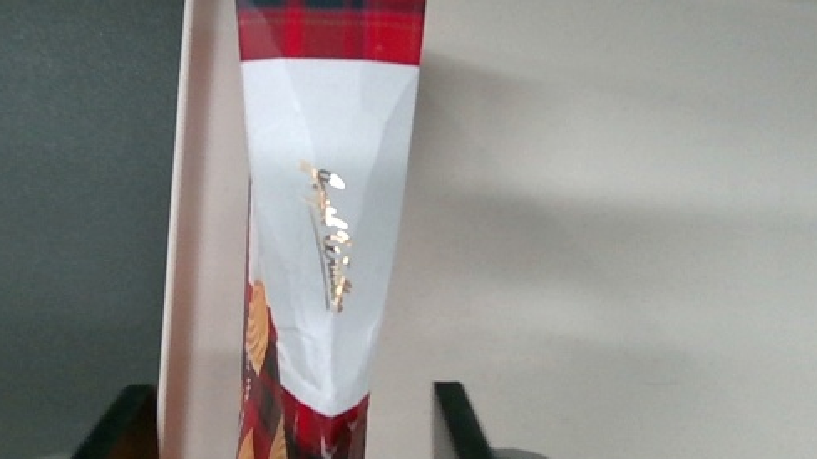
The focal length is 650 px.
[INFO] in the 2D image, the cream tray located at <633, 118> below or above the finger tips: above
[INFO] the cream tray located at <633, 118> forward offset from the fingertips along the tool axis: 9.3 centimetres
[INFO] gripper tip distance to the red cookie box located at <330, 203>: 6.1 centimetres
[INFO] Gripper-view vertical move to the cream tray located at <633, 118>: up
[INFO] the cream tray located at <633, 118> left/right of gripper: right
